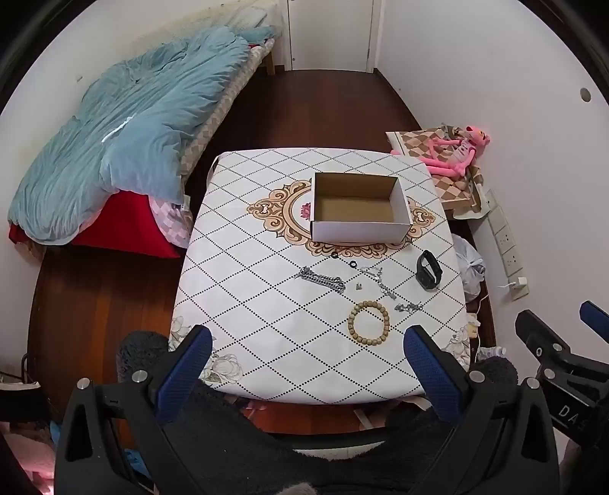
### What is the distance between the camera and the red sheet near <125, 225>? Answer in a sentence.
I'd estimate 0.59 m.

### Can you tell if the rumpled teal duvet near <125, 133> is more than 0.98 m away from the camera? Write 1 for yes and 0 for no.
0

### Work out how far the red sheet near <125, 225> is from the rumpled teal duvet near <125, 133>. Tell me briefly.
~0.30 m

